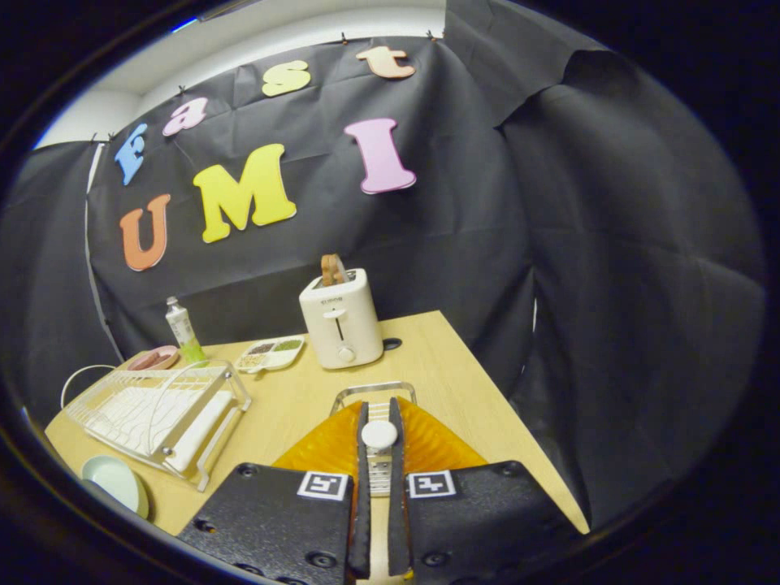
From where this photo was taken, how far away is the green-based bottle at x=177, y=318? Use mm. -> Approximately 488 millimetres
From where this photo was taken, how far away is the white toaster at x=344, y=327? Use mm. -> Approximately 410 millimetres
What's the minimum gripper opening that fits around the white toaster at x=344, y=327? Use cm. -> Approximately 11.6 centimetres
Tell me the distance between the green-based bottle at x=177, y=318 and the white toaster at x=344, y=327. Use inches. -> Approximately 17.4 inches
